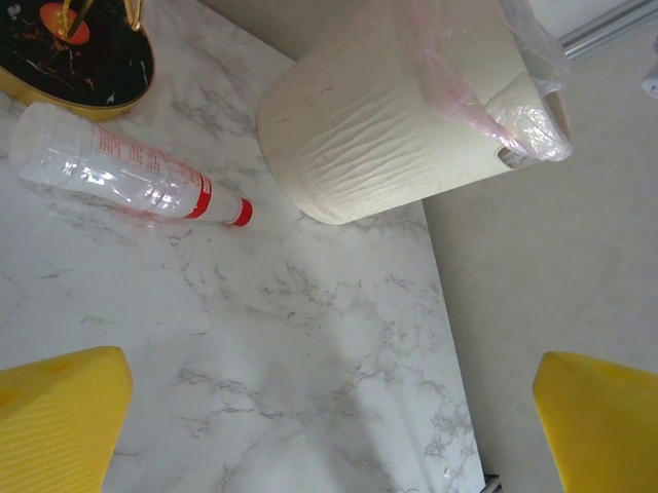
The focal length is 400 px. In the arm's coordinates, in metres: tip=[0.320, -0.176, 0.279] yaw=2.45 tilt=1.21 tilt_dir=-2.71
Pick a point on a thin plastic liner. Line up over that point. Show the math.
Thin plastic liner: at (524, 92)
Spot straight below the gripper: (11, 418)
Offset right in the image ≈ 0.204 m
Offset up in the image ≈ 0.249 m
Image right, in the arm's axes = (cos(yaw), sin(yaw)) = (cos(2.45), sin(2.45)) = (-0.770, 0.638)
Image up, in the arm's axes = (-sin(yaw), cos(yaw)) = (-0.638, -0.770)
Move = offset right × image right + offset up × image up = 0.204 × (-0.770, 0.638) + 0.249 × (-0.638, -0.770) = (-0.316, -0.062) m
Target = tip + move = (0.320, -0.176) + (-0.316, -0.062) = (0.004, -0.238) m
Distance to move = √((-0.316)² + (-0.062)²) = 0.322 m
Lined up already (within 0.02 m)? 0.322 ≥ 0.02, so no
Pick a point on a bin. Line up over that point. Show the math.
Bin: at (380, 123)
Spot straight below the gripper: (11, 418)
Offset right in the image ≈ 0.182 m
Offset up in the image ≈ 0.276 m
Image right, in the arm's axes = (cos(yaw), sin(yaw)) = (cos(2.45), sin(2.45)) = (-0.770, 0.638)
Image up, in the arm's axes = (-sin(yaw), cos(yaw)) = (-0.638, -0.770)
Move = offset right × image right + offset up × image up = 0.182 × (-0.770, 0.638) + 0.276 × (-0.638, -0.770) = (-0.316, -0.096) m
Target = tip + move = (0.320, -0.176) + (-0.316, -0.096) = (0.004, -0.272) m
Distance to move = √((-0.316)² + (-0.096)²) = 0.330 m
Lined up already (within 0.02 m)? 0.330 ≥ 0.02, so no
